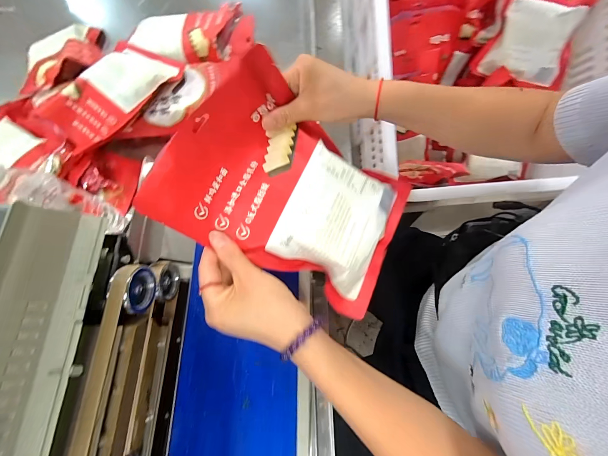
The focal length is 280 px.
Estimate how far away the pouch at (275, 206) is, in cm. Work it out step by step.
Edges: (156, 157), (380, 272)
Physical size ≈ 28.0 cm
Size in pixels = √((380 - 156)² + (272 - 157)²) = 252 px
Distance = focal length · physical size / size in pixels = 280 · 28.0 / 252 = 31.1 cm
